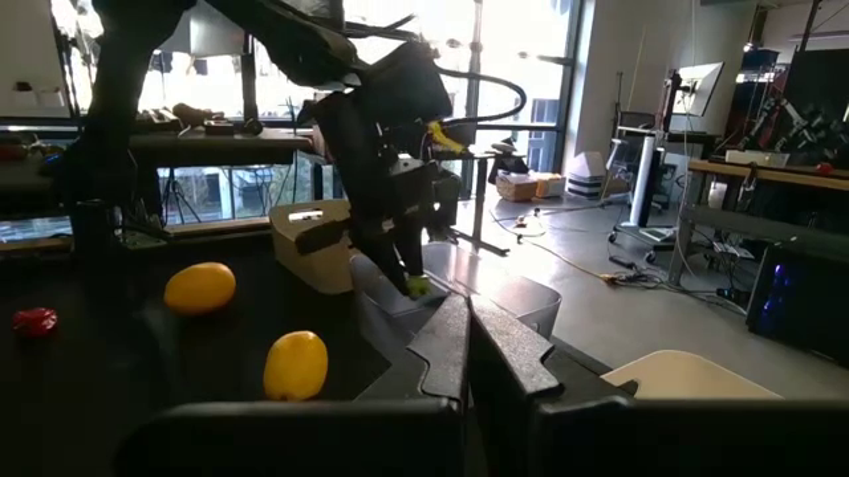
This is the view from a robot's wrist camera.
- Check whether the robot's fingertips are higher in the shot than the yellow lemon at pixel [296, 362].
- Yes.
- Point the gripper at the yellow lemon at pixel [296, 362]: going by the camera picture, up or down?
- Down.
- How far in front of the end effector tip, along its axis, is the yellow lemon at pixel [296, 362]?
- Roughly 19.7 cm ahead of the tips.
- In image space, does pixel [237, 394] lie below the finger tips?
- Yes.
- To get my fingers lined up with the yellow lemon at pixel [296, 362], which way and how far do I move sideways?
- From here, 12.1 cm to the left.
